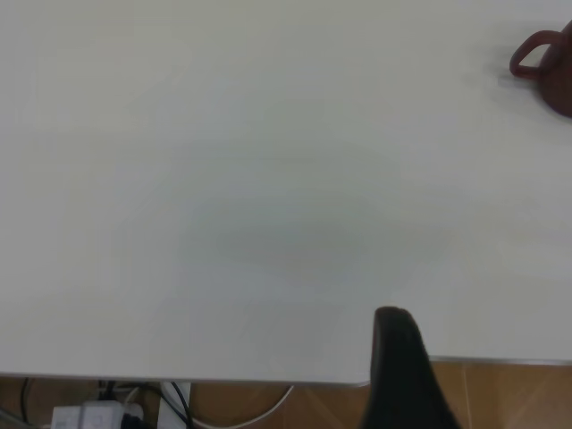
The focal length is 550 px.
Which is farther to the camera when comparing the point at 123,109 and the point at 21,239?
the point at 123,109

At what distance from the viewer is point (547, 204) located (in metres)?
0.539

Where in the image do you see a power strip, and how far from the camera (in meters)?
(88, 416), 1.551 meters

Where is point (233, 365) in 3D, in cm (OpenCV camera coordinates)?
(-4.9, 12.1, 46.1)

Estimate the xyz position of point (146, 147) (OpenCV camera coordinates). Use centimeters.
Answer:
(-14.5, -7.3, 54.4)

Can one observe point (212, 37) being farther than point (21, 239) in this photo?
Yes

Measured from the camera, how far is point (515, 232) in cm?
52.4

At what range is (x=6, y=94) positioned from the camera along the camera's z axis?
56.3 centimetres

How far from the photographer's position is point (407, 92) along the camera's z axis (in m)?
0.588

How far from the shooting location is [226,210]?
1.707ft

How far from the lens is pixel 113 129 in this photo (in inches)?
21.70

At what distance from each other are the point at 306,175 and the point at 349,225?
0.068 m

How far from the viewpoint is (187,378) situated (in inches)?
17.93

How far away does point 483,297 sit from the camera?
0.496 meters

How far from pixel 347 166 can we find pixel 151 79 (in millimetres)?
226

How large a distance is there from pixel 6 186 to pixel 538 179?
0.514 m

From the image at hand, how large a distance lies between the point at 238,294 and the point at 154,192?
13.1 centimetres

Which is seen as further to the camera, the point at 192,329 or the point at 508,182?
the point at 508,182
